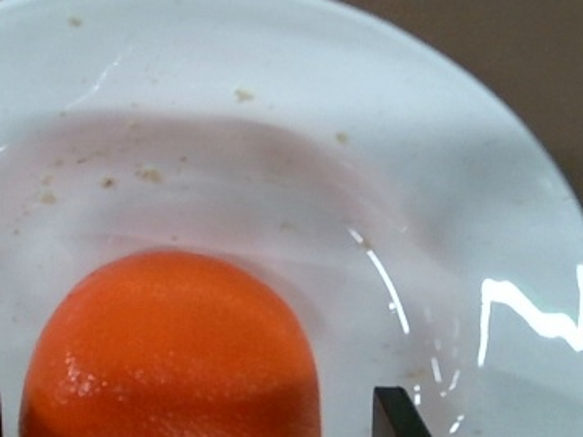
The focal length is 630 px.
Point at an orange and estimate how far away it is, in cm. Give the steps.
Pixel: (170, 410)
Opposite edges: (23, 399), (318, 399)
Size in pixels = 318 - 23 = 295 px
Actual size ≈ 6.7 cm
Distance = focal length × actual size / size in pixels = 630 × 6.7 / 295 = 14.3 cm
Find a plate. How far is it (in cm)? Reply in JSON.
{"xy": [80, 124], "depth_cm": 16.0}
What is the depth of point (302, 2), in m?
0.14
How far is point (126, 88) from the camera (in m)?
0.15
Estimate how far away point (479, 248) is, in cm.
16.4
